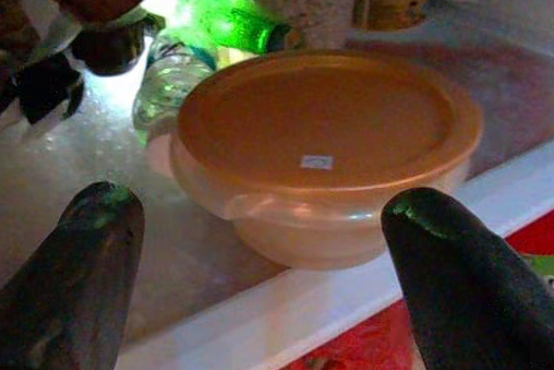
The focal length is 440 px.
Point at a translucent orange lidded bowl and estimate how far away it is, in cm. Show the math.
Location: (321, 150)
Endpoints: (170, 159), (469, 159)
Size in pixels = 469 - 170 = 299 px
Physical size ≈ 11.9 cm
Depth = focal length × physical size / size in pixels = 440 × 11.9 / 299 = 17.5 cm
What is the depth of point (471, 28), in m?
0.379
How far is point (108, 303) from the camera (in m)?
0.074
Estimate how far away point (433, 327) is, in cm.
7.9
